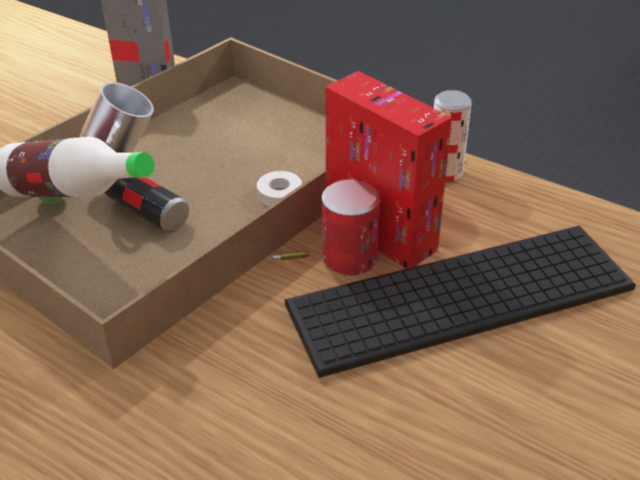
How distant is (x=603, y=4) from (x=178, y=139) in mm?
3141

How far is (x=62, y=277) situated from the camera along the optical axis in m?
1.102

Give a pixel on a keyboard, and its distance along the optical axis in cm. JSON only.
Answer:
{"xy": [452, 299], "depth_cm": 104.5}

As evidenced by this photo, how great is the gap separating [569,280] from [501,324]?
0.119 meters

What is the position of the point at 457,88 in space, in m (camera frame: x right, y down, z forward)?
(0.551, -0.607, 3.314)

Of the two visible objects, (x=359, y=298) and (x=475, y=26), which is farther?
(x=475, y=26)

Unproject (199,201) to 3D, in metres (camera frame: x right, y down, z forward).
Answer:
(-0.179, -0.057, 1.228)

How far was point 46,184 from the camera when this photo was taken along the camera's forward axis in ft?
3.508

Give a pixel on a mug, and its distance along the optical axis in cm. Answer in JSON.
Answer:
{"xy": [116, 121], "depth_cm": 114.4}

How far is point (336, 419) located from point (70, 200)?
1.849 feet

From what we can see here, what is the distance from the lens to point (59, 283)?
1.093m

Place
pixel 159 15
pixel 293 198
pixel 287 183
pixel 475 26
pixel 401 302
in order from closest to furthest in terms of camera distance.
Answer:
pixel 401 302, pixel 293 198, pixel 287 183, pixel 159 15, pixel 475 26

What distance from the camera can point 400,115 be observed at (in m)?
1.007

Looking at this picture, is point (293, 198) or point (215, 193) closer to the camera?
point (293, 198)

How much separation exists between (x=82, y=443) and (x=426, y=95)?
2.595m

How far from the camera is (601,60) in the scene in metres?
3.481

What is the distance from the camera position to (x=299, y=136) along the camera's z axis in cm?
136.1

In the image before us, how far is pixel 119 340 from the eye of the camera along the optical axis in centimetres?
96.7

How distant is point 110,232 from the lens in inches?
46.23
